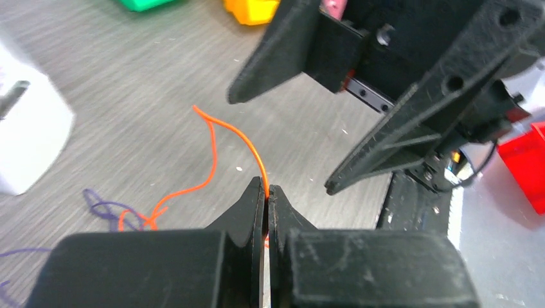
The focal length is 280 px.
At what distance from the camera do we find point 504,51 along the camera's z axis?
0.120 m

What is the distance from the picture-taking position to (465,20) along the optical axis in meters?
0.142

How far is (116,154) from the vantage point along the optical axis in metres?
0.283

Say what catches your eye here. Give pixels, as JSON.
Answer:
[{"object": "thin orange cable", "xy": [249, 143]}]

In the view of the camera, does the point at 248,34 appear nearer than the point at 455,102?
No

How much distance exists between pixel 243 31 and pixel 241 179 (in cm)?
25.2

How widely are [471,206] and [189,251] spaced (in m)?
0.555

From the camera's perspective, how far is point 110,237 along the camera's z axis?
0.034m

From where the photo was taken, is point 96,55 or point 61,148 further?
point 96,55

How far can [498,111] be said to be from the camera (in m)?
0.361

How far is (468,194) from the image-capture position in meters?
0.474

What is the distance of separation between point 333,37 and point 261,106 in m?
0.199

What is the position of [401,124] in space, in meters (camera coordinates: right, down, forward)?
(0.065, -0.015, 0.139)

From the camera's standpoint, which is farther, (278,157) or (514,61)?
(278,157)

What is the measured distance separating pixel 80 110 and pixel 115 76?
0.059 metres

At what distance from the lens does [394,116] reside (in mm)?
141

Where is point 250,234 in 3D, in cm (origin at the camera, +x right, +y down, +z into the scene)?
(-0.6, 2.1, 7.4)

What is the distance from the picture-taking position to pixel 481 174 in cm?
51.5
